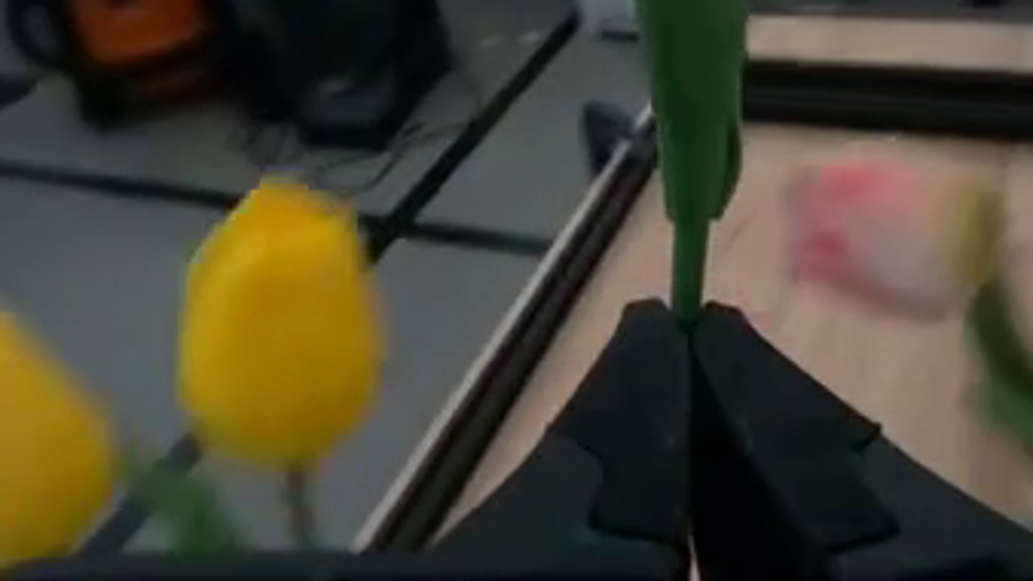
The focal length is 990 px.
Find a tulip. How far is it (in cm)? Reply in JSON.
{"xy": [279, 316], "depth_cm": 17.6}
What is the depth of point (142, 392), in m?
1.928
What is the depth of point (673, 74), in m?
0.096
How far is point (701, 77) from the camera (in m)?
0.096
